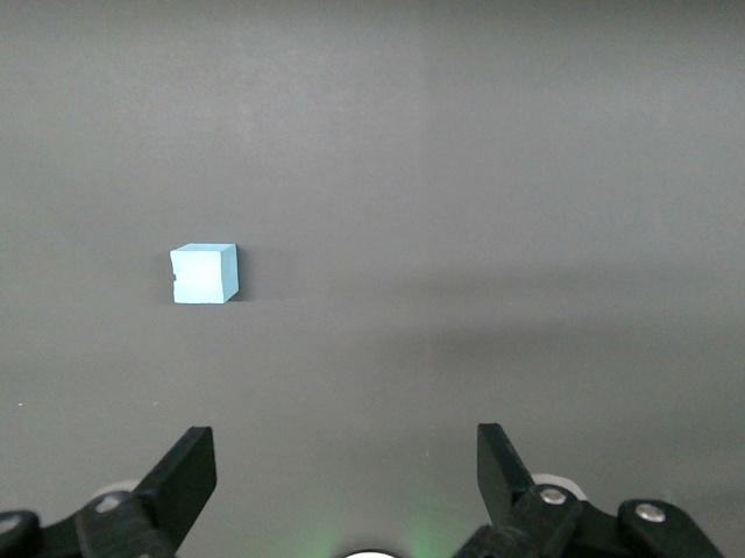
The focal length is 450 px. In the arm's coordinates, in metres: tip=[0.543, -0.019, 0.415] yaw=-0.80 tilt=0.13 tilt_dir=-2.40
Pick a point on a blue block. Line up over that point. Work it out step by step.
Blue block: pixel (205, 267)
Spot straight below the gripper: (368, 259)
Gap right in the picture ~ -0.186 m
Gap up in the picture ~ 0.005 m
Picture right, in the arm's axes = (cos(yaw), sin(yaw)) = (cos(-0.80), sin(-0.80)) = (0.697, -0.717)
Picture up, in the arm's axes = (-sin(yaw), cos(yaw)) = (0.717, 0.697)
Move = gap right * picture right + gap up * picture up = -0.186 * (0.697, -0.717) + 0.005 * (0.717, 0.697) = (-0.126, 0.137) m
New position = tip + move = (0.543, -0.019) + (-0.126, 0.137) = (0.417, 0.118) m
Distance to move = sqrt((-0.126)**2 + 0.137**2) = 0.186 m
Lined up before moving (within 0.02 m)? 0.186 >= 0.02, so no
